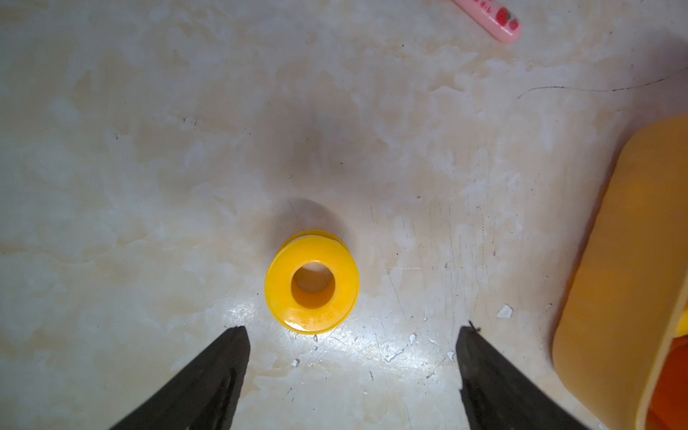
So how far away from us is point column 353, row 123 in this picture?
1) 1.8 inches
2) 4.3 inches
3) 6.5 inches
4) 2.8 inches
3)
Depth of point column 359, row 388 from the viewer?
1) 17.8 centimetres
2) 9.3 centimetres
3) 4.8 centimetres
1)
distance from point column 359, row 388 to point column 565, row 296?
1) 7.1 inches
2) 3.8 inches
1)
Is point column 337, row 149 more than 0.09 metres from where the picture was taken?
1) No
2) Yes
2)
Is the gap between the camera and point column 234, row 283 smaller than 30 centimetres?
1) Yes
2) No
1)
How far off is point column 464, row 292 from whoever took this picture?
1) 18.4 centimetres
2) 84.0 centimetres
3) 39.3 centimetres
1)
